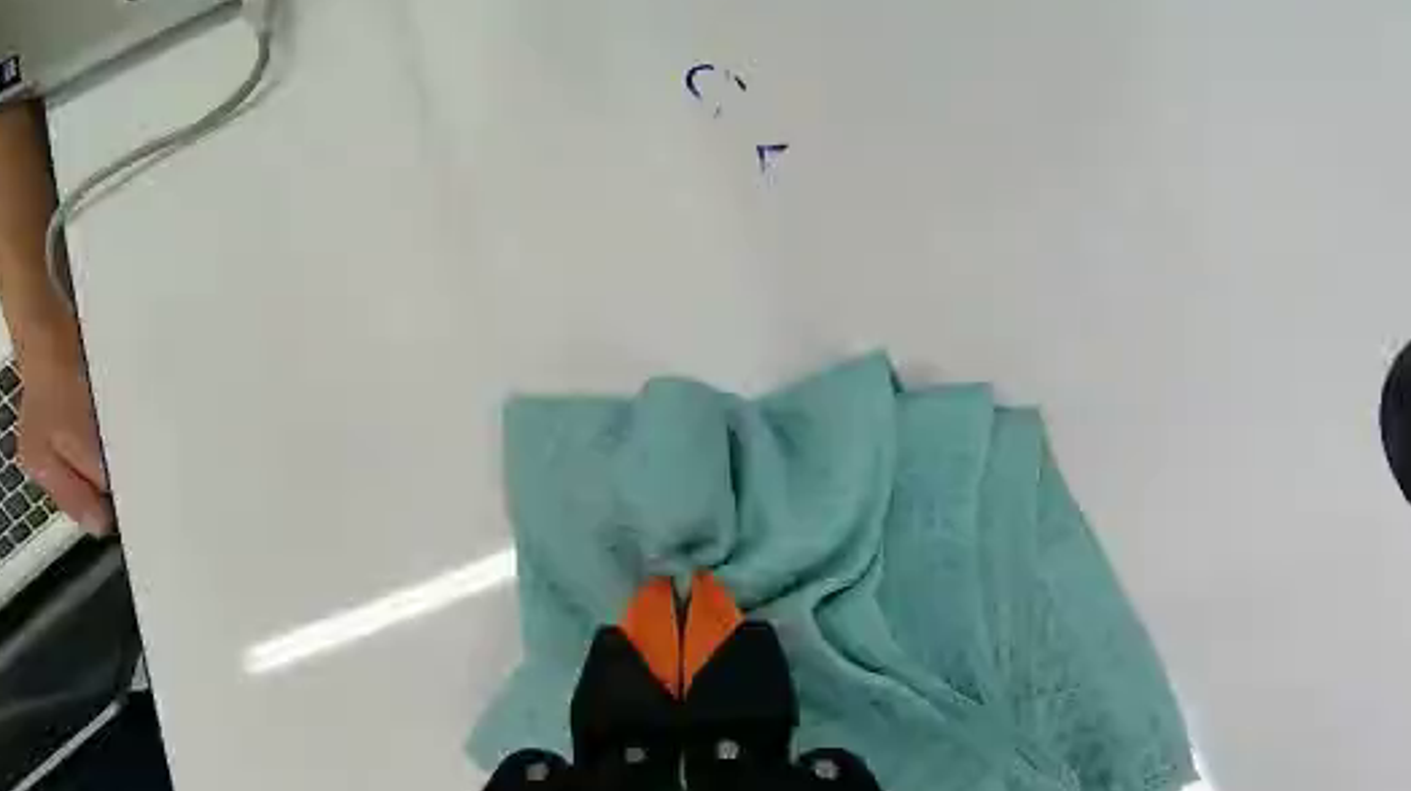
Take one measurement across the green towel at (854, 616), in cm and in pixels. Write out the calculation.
Physical span: about 22.3 cm
Edge pixels: (510, 502), (1182, 726)
Span in pixels = sqrt((1182 - 510)^2 + (726 - 502)^2) = 708 px
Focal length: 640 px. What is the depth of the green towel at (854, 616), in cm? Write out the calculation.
Depth = focal length * physical span / span in pixels = 640 * 22.3 / 708 = 20.2 cm
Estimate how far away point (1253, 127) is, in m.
0.231
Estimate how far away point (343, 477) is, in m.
0.257
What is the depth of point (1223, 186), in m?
0.229
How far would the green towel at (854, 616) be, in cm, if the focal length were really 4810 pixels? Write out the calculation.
Depth = focal length * physical span / span in pixels = 4810 * 22.3 / 708 = 151.5 cm
